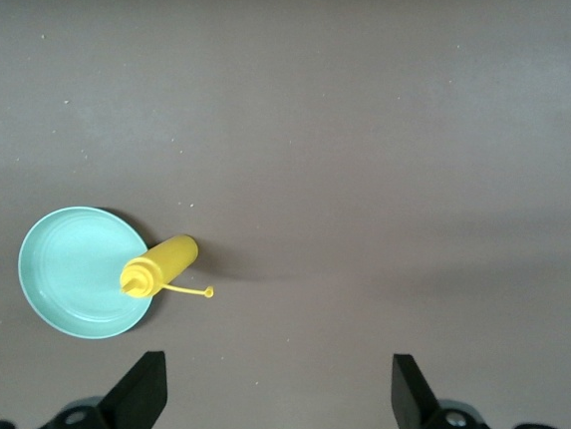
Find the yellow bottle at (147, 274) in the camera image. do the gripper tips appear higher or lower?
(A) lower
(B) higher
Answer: (A) lower
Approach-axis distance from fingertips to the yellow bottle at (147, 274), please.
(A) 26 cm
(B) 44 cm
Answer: (A) 26 cm
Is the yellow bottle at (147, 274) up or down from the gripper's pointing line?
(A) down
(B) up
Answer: (A) down
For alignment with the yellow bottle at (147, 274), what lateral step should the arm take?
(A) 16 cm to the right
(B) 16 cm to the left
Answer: (B) 16 cm to the left
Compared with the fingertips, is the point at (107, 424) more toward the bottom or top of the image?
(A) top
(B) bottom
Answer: (B) bottom
